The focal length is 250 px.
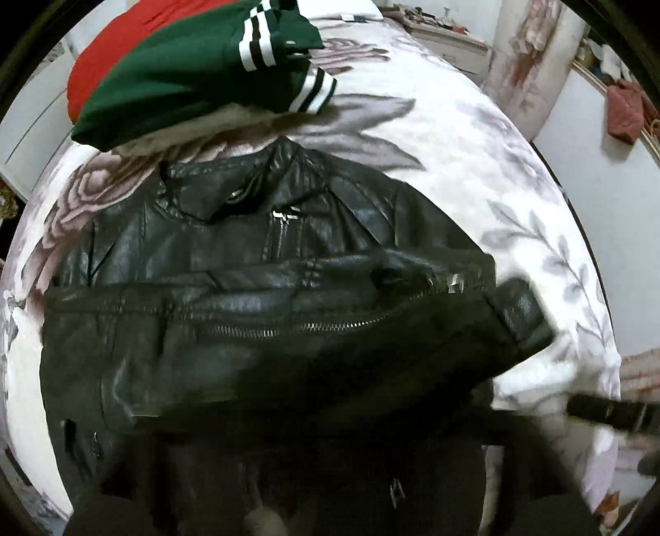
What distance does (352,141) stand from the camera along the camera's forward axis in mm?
312

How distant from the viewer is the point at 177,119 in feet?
0.691

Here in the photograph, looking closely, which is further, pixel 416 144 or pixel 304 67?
pixel 416 144

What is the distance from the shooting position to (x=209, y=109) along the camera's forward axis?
0.214m

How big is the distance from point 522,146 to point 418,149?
31.0 centimetres

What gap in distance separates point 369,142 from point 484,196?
180 mm

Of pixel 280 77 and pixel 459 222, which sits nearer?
pixel 280 77

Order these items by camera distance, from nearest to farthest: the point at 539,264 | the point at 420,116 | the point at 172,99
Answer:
the point at 172,99 → the point at 539,264 → the point at 420,116

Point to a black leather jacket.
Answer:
(264, 297)

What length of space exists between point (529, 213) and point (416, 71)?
513mm

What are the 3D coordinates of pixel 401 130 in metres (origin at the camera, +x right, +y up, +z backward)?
(0.112, 0.237, -0.342)

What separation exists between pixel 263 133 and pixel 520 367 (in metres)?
0.387

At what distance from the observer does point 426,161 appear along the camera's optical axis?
314 mm

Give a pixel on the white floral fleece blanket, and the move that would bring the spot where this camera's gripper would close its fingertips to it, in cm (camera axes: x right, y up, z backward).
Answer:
(474, 173), offset (21.8, 19.5, -18.4)

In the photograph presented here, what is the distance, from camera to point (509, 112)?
0.880m

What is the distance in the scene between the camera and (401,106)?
0.376 metres

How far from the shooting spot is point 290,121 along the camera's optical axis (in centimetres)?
28.5

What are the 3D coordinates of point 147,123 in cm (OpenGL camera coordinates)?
(-21.6, 18.4, -19.6)

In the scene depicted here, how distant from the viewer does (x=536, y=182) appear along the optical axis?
333mm
